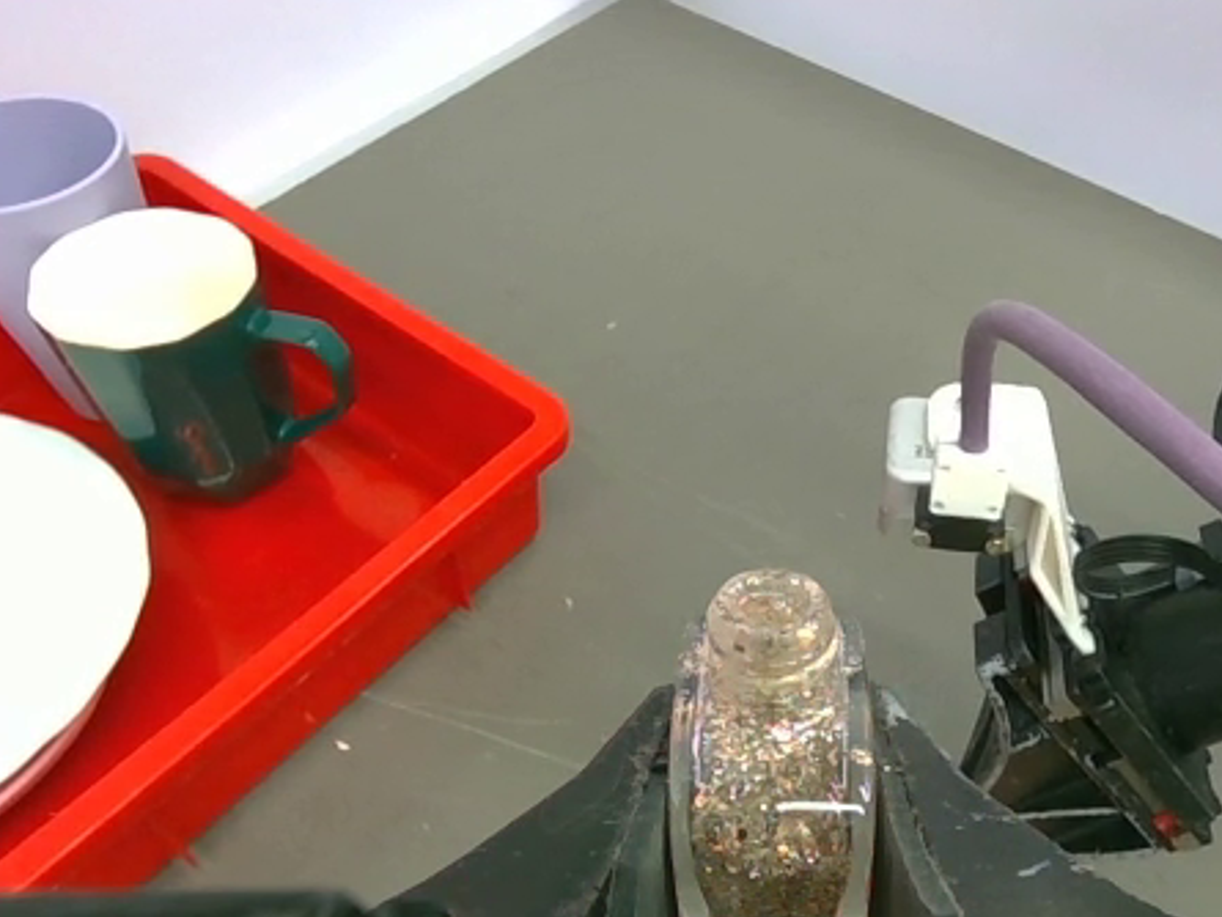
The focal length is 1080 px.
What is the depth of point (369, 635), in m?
0.43
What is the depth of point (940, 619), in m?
0.50
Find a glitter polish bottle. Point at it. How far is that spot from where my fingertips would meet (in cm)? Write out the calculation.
Where the fingertips would meet: at (776, 713), depth ≈ 14.9 cm
Glitter polish bottle: at (770, 731), depth ≈ 10.5 cm
Ahead = object depth - fingertip depth = 10.5 - 14.9 = -4.4 cm
Right of the fingertips ≈ -0.1 cm
Down from the fingertips ≈ -0.4 cm
Total distance = √(ahead² + right² + down²) = √((-4.4)² + (-0.1)² + (-0.4)²) = 4.4 cm
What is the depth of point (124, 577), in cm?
42.5
